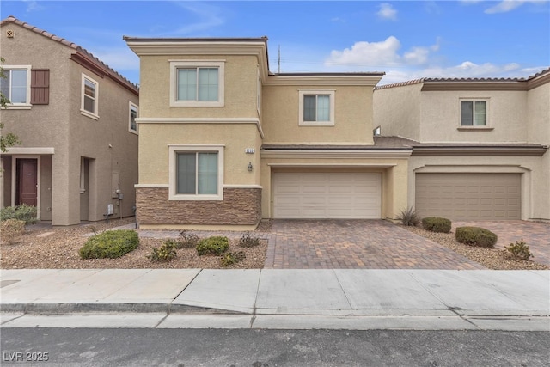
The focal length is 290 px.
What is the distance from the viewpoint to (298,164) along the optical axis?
41.9 ft

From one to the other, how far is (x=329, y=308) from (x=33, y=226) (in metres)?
11.9

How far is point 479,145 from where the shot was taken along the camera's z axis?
1334 cm

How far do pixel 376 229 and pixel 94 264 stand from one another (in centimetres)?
893

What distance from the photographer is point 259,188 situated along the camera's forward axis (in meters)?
11.1

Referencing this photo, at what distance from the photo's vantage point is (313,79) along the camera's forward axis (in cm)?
1340

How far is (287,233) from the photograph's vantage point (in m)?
10.1

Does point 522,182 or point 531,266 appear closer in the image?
point 531,266

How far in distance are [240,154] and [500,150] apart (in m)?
11.9

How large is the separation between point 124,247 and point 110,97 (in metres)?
8.97

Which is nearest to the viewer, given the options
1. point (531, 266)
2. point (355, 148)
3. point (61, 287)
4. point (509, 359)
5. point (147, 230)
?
point (509, 359)

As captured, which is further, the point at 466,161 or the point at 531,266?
the point at 466,161

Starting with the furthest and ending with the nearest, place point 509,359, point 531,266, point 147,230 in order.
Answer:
point 147,230, point 531,266, point 509,359

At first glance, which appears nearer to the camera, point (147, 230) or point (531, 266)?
point (531, 266)

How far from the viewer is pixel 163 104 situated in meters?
10.6

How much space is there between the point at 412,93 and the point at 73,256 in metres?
15.5

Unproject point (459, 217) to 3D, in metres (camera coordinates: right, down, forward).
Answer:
(8.53, 1.59, 13.45)

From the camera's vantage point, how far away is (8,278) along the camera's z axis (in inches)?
223

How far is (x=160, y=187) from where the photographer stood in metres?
10.5

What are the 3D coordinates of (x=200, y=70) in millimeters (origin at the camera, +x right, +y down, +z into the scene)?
(-2722, -4122, 10641)

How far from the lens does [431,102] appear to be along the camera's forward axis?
14141mm

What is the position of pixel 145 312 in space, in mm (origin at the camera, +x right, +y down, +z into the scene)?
(-1976, 1970, 4441)

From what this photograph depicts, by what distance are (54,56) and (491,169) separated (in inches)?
737
